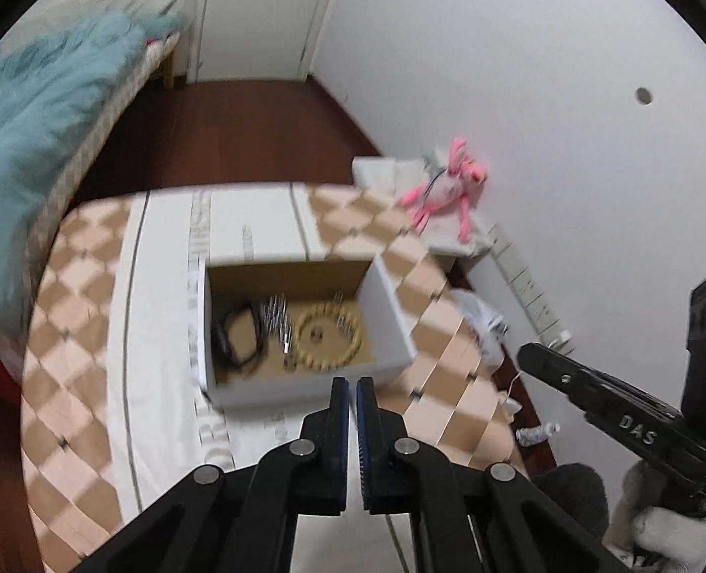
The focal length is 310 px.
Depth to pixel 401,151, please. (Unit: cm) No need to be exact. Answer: Close to 124 cm.
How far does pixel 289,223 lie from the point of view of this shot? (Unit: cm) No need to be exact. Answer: The depth is 41 cm.
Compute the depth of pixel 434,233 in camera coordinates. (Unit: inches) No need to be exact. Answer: Pixel 434,233 sits about 36 in away.
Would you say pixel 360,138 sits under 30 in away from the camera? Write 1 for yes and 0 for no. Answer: 0
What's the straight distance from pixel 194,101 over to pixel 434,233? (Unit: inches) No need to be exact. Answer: Straight line: 66 in.
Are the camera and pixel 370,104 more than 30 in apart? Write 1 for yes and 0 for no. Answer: 1
